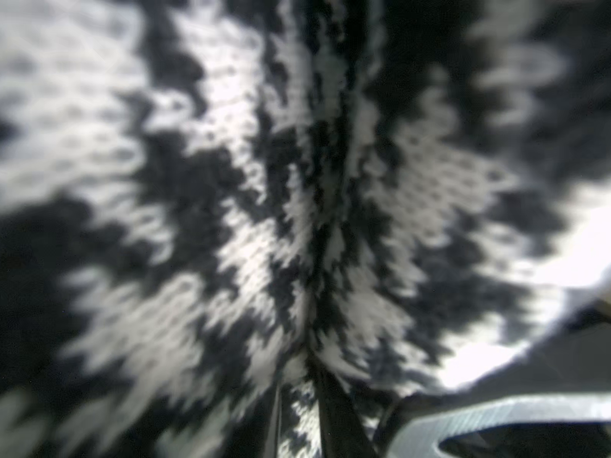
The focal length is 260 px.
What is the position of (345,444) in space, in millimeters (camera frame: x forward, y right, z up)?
(61, 9, -48)

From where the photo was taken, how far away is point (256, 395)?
7.4 centimetres

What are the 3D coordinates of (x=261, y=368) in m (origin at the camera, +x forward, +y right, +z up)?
(0.082, -0.014, -0.042)

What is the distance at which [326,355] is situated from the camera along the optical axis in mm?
92

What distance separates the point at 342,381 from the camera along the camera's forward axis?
0.085m

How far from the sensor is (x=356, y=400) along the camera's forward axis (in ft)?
0.277

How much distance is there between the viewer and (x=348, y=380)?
0.084 m

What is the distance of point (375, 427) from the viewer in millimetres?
81

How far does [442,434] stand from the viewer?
2.76 inches

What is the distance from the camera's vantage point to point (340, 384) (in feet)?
0.278

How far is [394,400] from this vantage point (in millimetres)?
78

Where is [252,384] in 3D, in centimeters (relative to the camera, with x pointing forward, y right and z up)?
(7.8, -1.6, -4.5)
